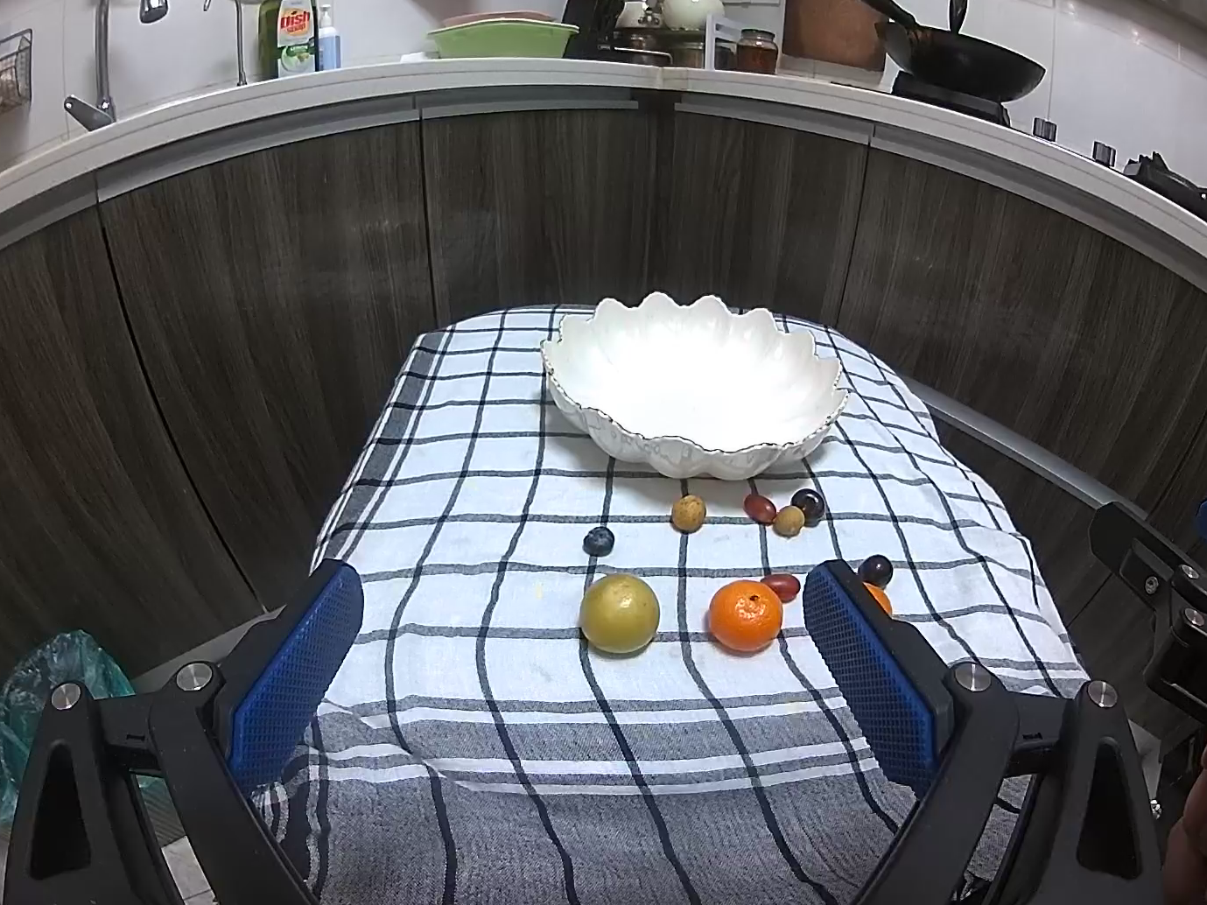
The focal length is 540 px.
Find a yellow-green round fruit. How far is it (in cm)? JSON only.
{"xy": [621, 615], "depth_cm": 28.6}
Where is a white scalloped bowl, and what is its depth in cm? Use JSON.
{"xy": [678, 389], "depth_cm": 54.9}
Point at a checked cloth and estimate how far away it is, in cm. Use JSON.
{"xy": [489, 781], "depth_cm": 23.5}
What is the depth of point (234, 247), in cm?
48.4
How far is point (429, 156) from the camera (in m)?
0.61
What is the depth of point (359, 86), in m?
0.48
